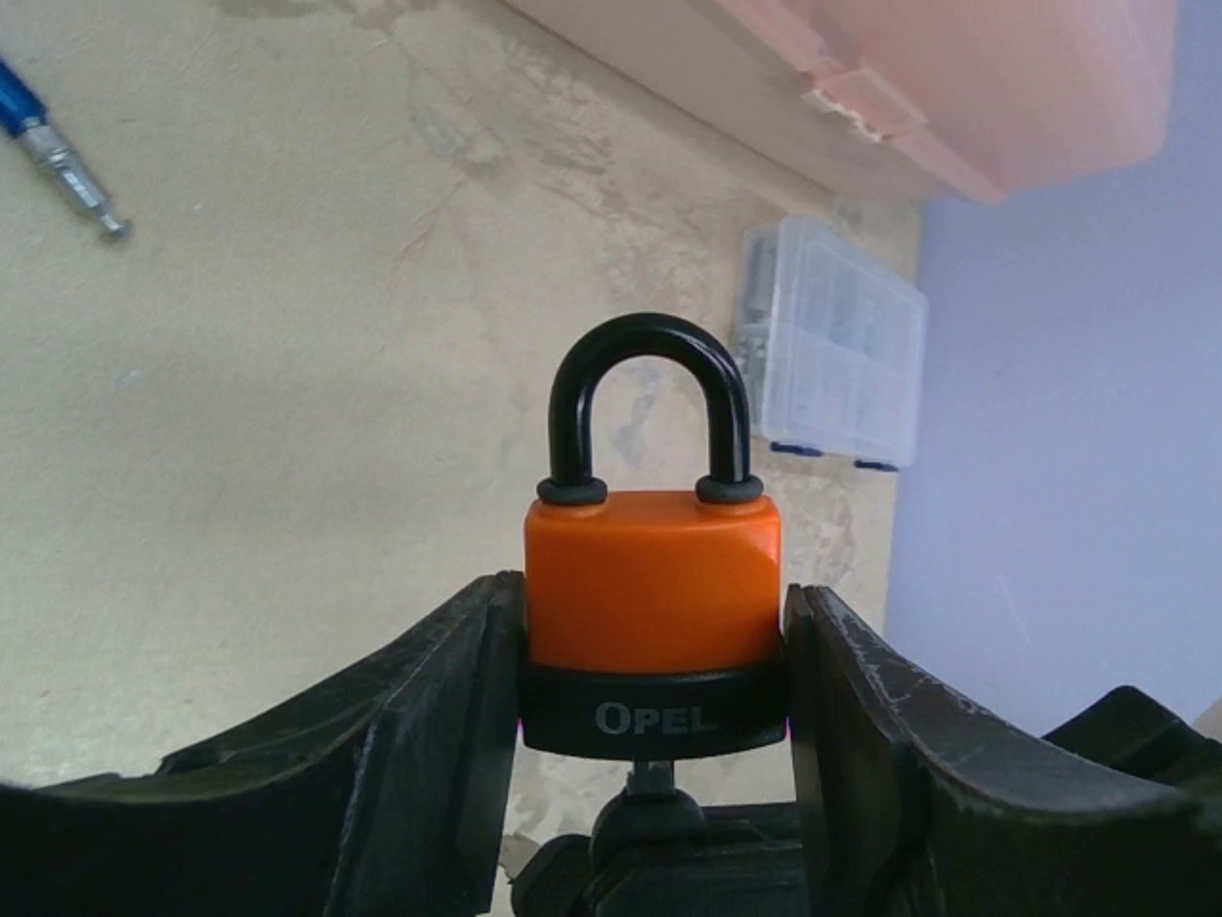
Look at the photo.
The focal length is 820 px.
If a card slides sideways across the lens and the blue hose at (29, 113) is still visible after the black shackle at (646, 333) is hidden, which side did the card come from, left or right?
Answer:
Right.
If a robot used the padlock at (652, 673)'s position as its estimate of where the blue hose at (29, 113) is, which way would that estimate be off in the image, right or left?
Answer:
Right.
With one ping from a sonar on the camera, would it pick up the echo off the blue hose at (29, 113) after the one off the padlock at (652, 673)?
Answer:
Yes.
